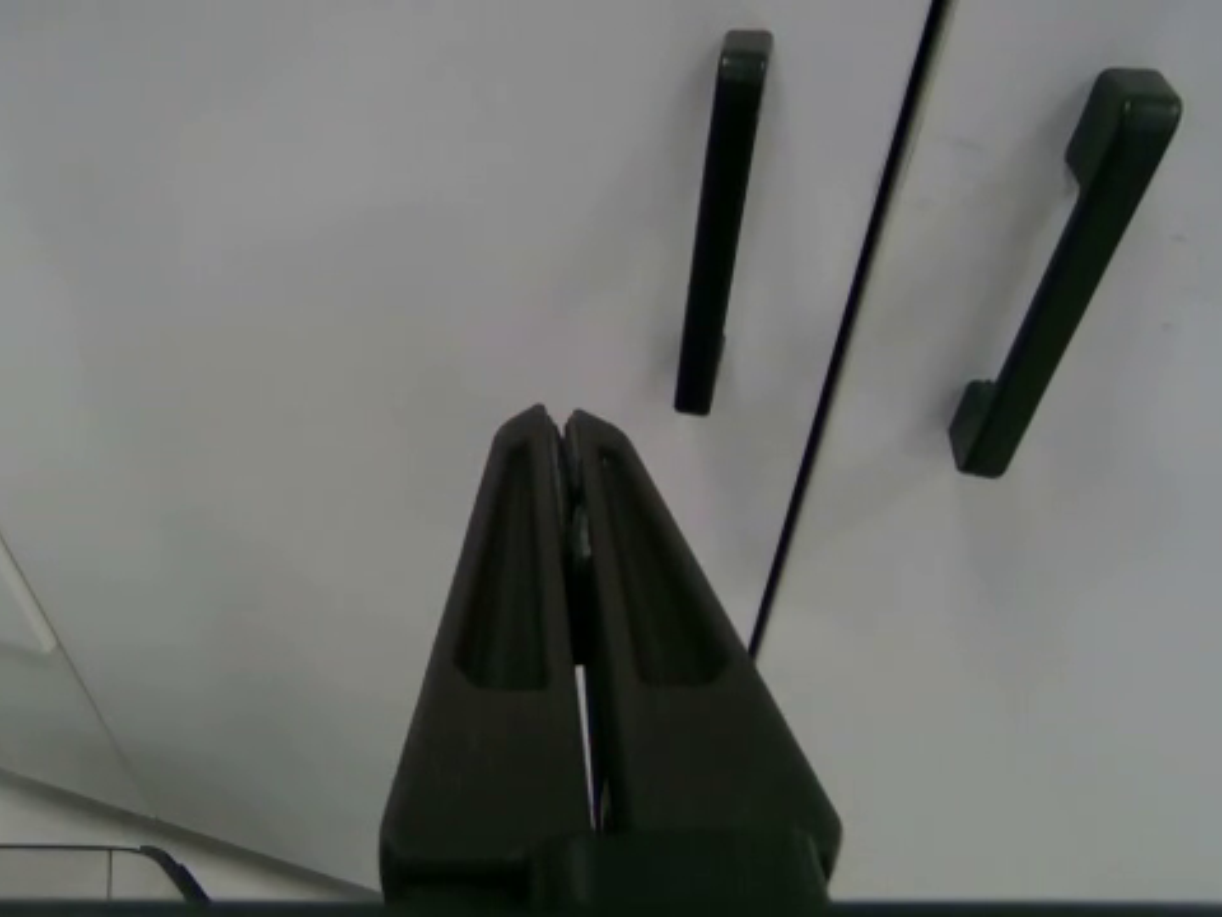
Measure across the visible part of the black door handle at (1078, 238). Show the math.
True size: about 10.3 cm
Edge pixels: (977, 475), (1150, 70)
Apparent size = sqrt((1150 - 977)^2 + (475 - 70)^2) = 440 px
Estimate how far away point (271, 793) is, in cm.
57.1
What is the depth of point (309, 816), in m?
0.582
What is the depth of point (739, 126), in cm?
18.6
